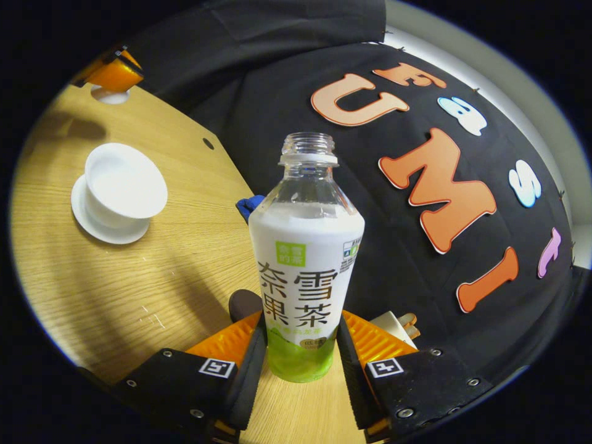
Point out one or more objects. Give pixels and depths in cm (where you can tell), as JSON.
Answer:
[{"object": "bottle", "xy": [304, 259], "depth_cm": 8.4}, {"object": "lid", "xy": [110, 94]}, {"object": "teacup", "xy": [123, 181]}, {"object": "coaster", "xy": [245, 303]}]

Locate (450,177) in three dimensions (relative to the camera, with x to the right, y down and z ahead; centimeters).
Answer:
(48.5, -16.5, 47.1)

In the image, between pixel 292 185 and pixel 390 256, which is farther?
pixel 390 256

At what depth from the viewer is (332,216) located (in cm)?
8.5

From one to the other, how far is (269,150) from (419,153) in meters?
0.491

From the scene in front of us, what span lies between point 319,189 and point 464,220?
0.613 metres

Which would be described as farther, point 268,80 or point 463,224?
point 268,80

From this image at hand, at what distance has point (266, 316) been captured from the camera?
10.9 centimetres

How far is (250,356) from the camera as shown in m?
0.076

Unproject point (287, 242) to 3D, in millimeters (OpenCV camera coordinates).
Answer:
(-4, 9, 82)

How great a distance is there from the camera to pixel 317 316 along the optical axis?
0.096 metres

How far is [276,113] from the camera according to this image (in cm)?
63.4

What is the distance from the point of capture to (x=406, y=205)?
0.506m

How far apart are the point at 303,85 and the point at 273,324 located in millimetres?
883

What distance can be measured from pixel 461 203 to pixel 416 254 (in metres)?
0.243

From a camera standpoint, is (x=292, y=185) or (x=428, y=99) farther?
(x=428, y=99)

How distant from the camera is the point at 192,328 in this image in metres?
0.155

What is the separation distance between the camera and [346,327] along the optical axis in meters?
0.108
